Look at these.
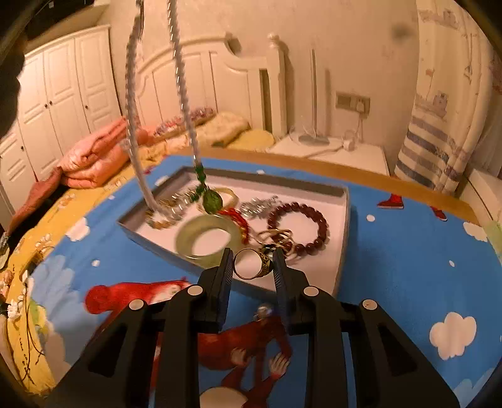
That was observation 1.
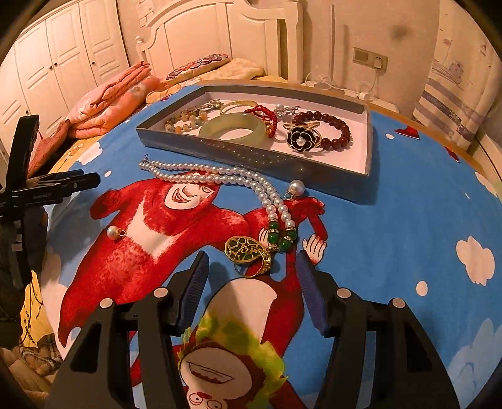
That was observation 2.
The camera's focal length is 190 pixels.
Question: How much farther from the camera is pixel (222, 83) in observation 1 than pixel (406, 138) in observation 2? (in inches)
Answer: 30.3 in

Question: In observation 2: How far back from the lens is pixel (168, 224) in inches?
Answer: 6.1 in

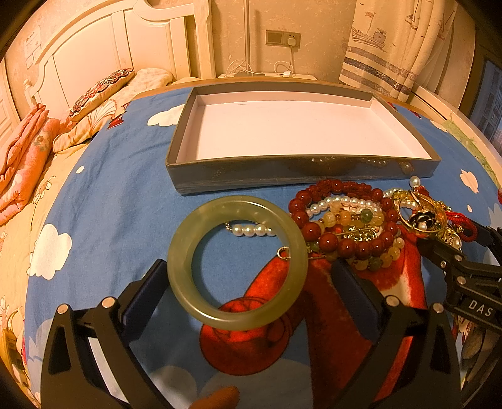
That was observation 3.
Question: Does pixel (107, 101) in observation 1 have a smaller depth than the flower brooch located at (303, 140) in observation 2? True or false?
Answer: False

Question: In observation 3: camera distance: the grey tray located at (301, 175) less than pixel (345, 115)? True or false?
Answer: True

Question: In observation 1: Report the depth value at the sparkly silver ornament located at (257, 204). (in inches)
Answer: 10.4 in

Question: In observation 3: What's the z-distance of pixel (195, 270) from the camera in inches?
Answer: 4.5 in

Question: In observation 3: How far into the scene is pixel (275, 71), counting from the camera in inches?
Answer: 33.4 in

